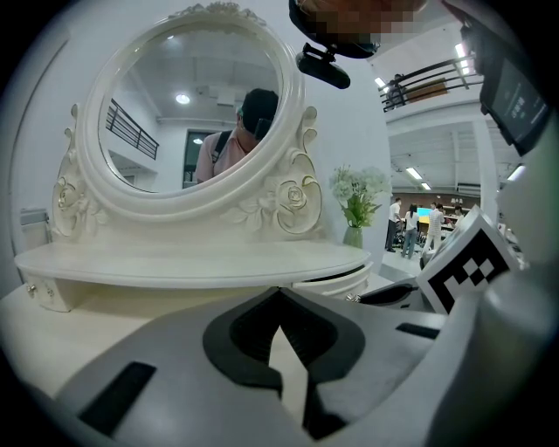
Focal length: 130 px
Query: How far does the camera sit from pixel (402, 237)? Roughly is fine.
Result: Approximately 333 centimeters
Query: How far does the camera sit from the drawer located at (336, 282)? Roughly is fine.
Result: Approximately 16 centimeters
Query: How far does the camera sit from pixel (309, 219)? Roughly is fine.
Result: Approximately 29 centimeters
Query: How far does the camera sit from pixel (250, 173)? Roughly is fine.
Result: Approximately 22 centimeters
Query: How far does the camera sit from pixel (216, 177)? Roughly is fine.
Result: Approximately 20 centimeters
